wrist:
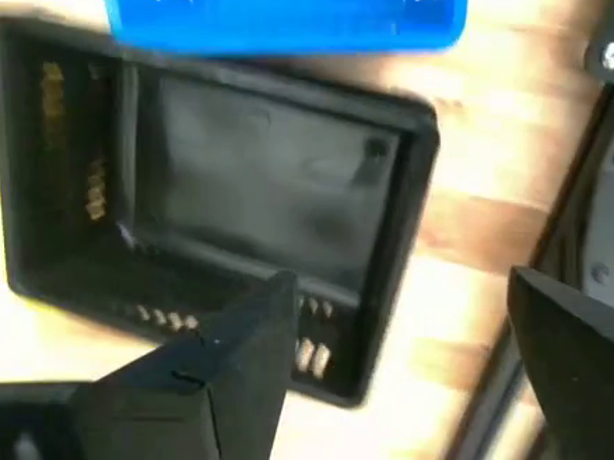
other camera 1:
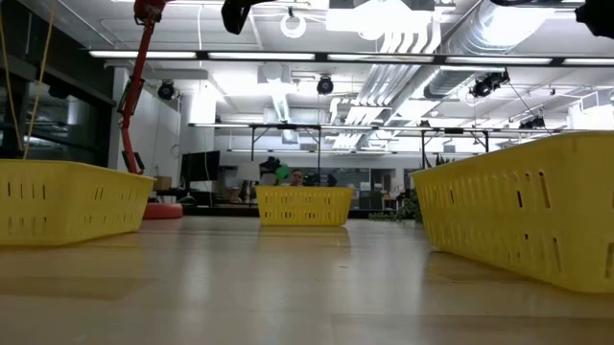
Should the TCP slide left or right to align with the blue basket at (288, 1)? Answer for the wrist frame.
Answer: left
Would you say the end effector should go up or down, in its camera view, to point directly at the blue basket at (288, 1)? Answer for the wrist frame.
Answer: up
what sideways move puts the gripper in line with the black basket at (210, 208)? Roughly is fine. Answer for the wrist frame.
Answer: left by 10cm
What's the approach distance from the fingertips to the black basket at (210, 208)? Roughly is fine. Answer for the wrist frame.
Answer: 14cm
